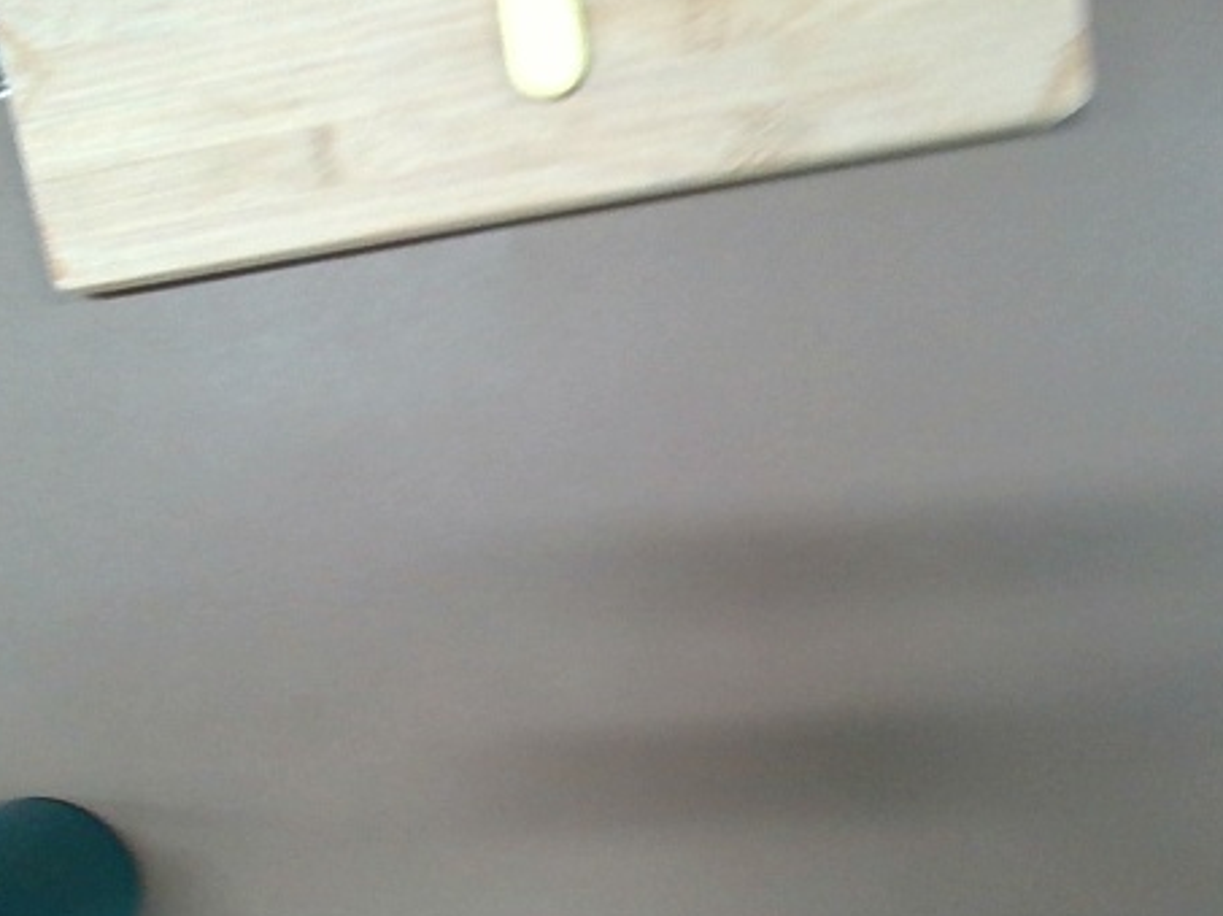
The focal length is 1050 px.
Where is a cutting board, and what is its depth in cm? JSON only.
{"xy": [233, 98], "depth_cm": 32.5}
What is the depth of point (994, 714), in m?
0.37
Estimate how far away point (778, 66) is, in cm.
31.6
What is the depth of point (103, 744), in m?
0.39
